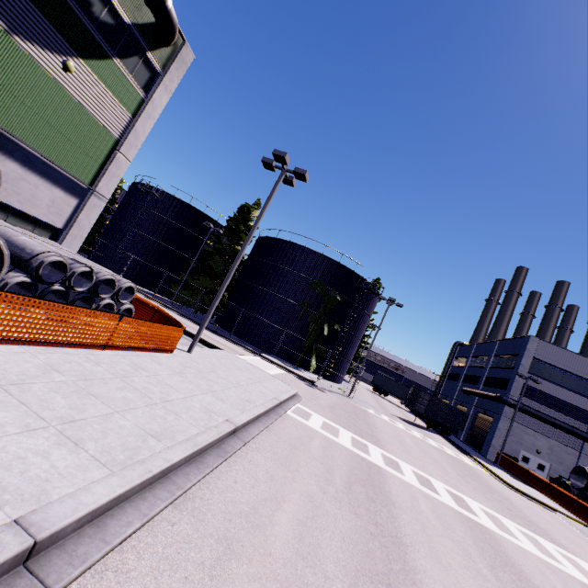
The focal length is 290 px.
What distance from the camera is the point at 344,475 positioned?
336 inches

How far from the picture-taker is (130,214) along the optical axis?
38094 millimetres

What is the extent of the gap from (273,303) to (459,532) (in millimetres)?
25121

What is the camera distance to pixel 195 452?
5.52 m

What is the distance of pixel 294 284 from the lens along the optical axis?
32.0m

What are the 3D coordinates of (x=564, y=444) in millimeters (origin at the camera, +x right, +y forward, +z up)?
(29479, 32031, -16366)

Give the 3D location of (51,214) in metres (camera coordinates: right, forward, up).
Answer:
(-11.75, 14.27, 3.86)

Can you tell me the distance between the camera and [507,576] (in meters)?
7.20

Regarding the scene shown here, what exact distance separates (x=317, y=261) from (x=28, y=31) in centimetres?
2541

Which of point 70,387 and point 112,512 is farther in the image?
point 70,387

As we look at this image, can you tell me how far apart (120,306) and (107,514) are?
10725 millimetres

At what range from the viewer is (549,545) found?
11.6 metres

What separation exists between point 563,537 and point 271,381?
1569cm

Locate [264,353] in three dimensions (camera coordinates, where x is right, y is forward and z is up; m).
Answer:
(-2.99, 29.44, -5.93)

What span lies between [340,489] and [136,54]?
2081cm

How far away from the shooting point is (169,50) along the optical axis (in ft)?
53.3

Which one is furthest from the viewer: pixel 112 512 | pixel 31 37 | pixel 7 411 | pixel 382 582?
pixel 31 37

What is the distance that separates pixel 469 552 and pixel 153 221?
40568 mm

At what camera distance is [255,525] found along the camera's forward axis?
470 centimetres

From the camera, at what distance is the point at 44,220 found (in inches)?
554

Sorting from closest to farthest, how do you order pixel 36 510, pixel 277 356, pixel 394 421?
pixel 36 510, pixel 394 421, pixel 277 356

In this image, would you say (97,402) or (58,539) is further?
(97,402)
